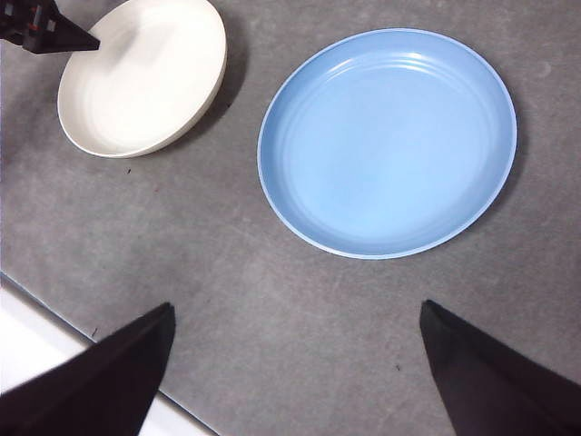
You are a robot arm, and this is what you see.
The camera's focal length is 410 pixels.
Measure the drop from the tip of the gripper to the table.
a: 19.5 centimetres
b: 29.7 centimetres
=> a
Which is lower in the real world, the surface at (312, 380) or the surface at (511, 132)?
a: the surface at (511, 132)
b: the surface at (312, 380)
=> b
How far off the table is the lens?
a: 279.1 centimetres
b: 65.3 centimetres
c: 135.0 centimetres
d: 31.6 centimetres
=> d
